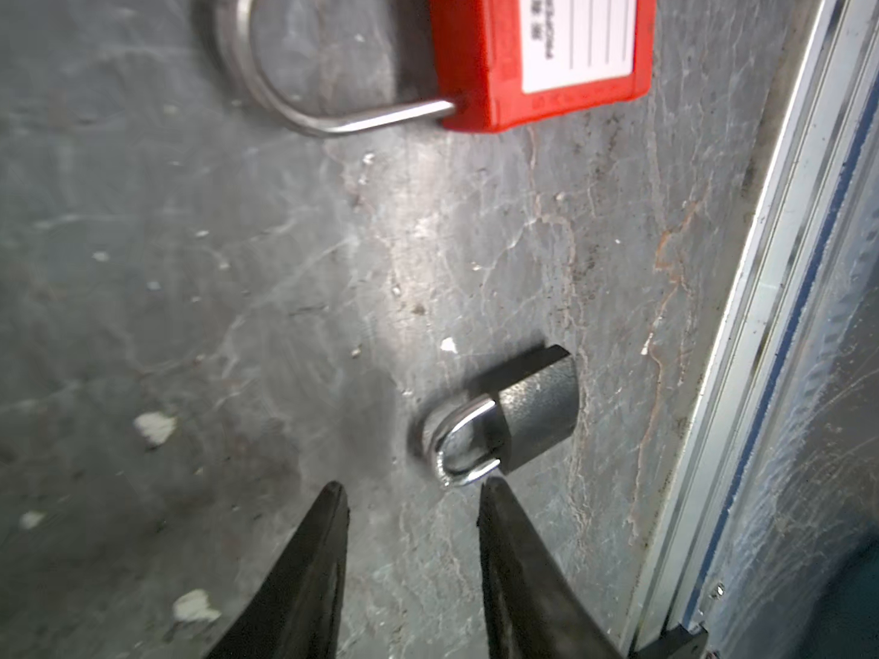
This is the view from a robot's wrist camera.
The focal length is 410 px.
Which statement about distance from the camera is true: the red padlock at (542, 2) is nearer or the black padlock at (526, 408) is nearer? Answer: the red padlock is nearer
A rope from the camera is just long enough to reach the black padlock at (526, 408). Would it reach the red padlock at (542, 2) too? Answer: yes
